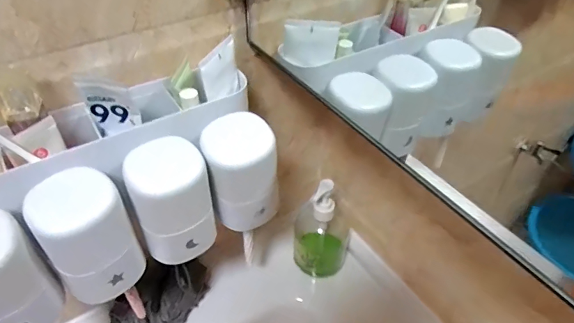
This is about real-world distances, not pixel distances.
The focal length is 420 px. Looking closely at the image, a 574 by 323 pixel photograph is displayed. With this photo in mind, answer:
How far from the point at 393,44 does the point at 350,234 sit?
0.987 feet

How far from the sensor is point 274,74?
0.52 meters

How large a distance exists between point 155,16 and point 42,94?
0.12m

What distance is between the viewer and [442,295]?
20.81 inches

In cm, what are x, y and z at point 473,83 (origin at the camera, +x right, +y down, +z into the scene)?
(22.4, -9.4, 50.7)

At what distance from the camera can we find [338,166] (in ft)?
2.05

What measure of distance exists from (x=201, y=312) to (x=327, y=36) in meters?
0.42

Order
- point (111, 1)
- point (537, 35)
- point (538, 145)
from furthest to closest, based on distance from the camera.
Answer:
point (538, 145) → point (537, 35) → point (111, 1)

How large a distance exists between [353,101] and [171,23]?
0.20 m

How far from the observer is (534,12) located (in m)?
0.74

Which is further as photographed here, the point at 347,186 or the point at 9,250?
the point at 347,186

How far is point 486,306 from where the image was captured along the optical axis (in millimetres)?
472

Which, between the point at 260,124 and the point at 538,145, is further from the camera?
the point at 538,145

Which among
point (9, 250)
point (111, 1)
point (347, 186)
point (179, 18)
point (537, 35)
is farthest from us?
point (537, 35)

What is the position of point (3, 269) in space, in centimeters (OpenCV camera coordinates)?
(-20.5, 7.9, 30.6)

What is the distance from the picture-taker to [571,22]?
32.09 inches

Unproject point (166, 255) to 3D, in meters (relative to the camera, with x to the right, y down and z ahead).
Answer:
(-0.116, 0.090, 0.403)

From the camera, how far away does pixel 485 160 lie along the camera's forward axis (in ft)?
3.32

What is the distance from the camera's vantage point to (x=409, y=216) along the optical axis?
53.6cm

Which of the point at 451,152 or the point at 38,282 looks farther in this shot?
the point at 451,152

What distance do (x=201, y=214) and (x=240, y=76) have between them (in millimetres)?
147

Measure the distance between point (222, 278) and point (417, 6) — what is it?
1.500 feet

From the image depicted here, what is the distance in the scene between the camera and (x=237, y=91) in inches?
16.85
